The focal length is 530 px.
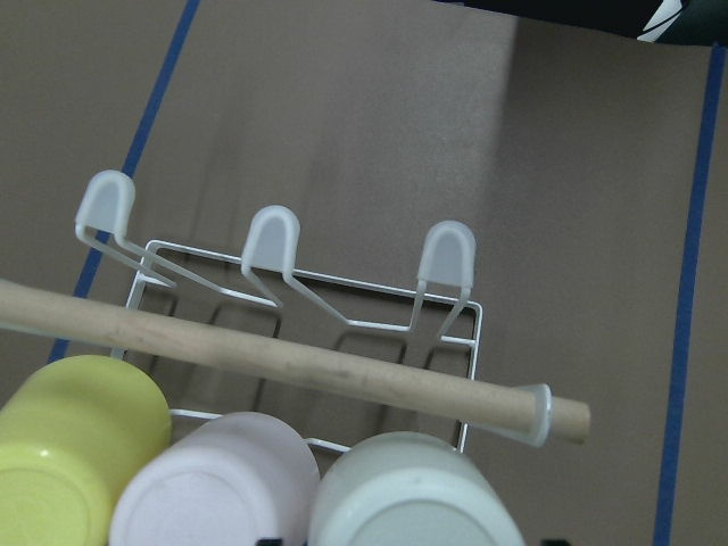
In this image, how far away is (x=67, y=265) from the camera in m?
0.365

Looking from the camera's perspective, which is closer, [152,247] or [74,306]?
[74,306]

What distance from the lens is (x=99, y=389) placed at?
22.5 centimetres

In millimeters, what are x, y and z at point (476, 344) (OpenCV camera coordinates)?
(71, 47, 340)

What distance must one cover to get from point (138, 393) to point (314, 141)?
0.217m

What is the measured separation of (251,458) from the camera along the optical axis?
19.0 centimetres

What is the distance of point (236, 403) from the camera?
339 millimetres

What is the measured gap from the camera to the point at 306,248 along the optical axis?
14.35 inches

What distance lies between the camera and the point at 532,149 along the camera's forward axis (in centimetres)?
37.9

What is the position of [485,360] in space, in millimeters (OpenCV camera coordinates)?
(78, 58, 344)

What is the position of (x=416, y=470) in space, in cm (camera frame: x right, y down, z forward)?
(1.5, 5.8, 15.4)

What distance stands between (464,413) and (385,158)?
0.810ft

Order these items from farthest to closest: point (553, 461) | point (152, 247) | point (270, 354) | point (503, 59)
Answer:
point (503, 59)
point (152, 247)
point (553, 461)
point (270, 354)

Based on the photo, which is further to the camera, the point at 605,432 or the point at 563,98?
the point at 563,98

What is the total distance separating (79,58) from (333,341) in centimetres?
29.7

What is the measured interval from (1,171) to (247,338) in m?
0.322

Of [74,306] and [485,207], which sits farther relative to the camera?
[485,207]

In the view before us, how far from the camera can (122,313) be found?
179 mm

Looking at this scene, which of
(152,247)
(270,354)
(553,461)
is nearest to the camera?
(270,354)

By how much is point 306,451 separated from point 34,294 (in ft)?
0.449

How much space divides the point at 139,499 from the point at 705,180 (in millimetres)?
398

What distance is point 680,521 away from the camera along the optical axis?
318 mm

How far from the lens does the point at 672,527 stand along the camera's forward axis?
31.8cm
